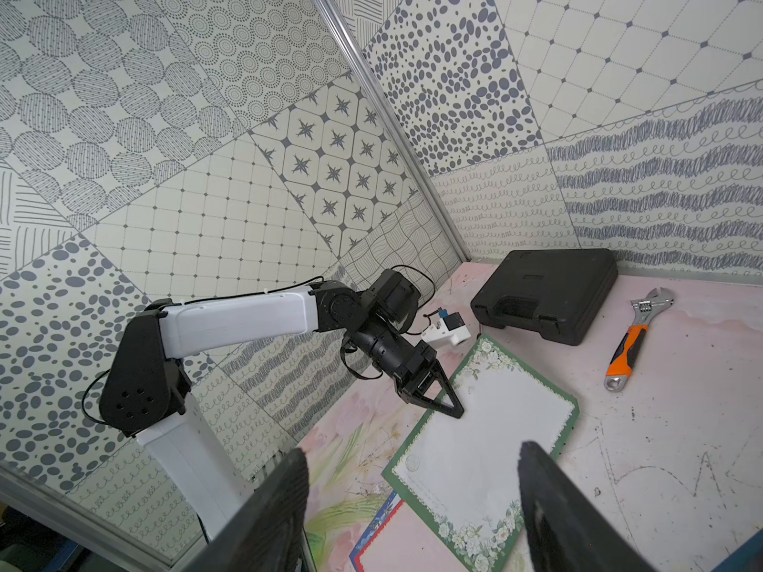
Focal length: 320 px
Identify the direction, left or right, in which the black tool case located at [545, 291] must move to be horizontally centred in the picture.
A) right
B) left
B

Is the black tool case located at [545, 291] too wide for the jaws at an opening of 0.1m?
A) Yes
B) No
A

